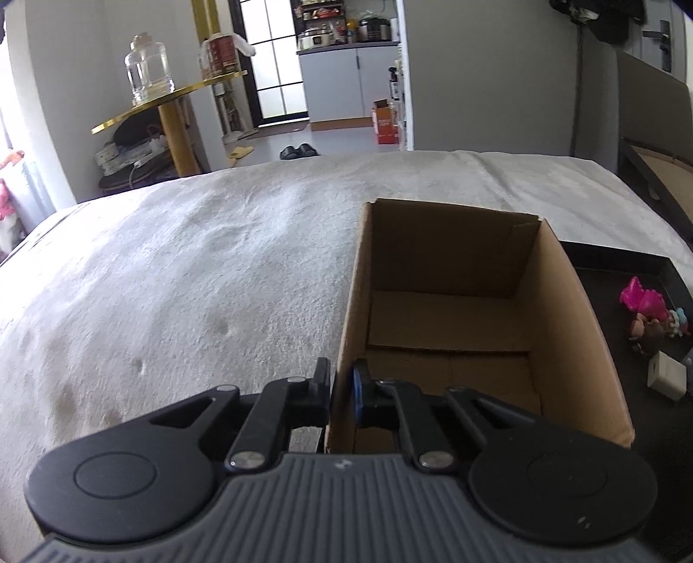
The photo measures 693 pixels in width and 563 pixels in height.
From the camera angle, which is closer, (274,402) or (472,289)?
(274,402)

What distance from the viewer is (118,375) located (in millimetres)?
263

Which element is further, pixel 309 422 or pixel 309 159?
pixel 309 159

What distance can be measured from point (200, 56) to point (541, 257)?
1.083 m

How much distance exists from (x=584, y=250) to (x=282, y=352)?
329 millimetres

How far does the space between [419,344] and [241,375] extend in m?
0.142

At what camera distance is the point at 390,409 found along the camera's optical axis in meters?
0.092

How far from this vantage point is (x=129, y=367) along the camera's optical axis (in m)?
0.269

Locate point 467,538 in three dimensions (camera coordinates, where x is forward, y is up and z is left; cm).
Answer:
(3.7, -4.1, -2.1)

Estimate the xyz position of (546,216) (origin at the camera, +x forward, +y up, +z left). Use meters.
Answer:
(0.392, 0.104, -0.300)

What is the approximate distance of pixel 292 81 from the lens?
8.306 feet

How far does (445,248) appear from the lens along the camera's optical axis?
0.237m

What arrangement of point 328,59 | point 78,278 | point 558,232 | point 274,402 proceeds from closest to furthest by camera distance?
1. point 274,402
2. point 558,232
3. point 78,278
4. point 328,59

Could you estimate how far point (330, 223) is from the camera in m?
0.432

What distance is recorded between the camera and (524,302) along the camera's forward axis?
0.231 m

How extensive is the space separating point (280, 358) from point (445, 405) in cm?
18.7

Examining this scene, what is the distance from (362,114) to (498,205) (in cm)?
228.2

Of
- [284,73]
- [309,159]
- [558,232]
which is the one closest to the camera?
[558,232]

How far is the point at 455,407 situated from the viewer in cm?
8.4

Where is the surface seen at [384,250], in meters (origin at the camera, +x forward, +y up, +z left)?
(0.250, 0.030, -0.034)

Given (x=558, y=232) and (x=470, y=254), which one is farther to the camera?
(x=558, y=232)

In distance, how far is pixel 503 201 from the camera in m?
0.436

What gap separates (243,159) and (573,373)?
2.369 metres
